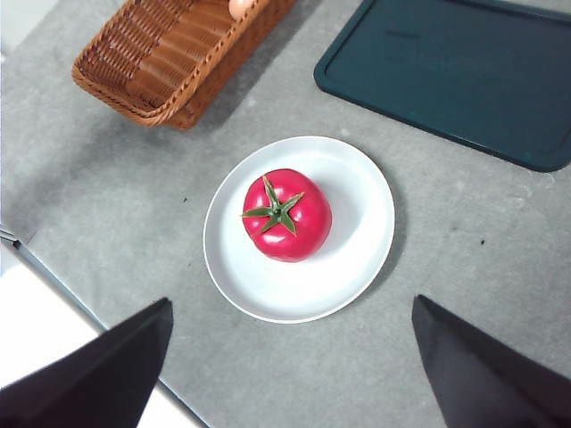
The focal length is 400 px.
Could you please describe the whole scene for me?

A red tomato with a green stem sits on a white round plate on a grey, mottled surface. A brown woven basket is at the upper left and a dark flat tray is at the upper right. Two dark, blurry gripper fingers reach in from the bottom of the view.

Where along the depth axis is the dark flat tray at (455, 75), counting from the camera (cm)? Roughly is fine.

40 cm

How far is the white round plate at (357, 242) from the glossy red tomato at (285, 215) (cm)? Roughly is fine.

8 cm

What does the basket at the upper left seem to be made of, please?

It seems to be made of woven brown wicker or a similar wicker-like material.

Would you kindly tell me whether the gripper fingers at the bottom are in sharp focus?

No, they are blurry.

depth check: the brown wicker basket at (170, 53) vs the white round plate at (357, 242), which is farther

the brown wicker basket

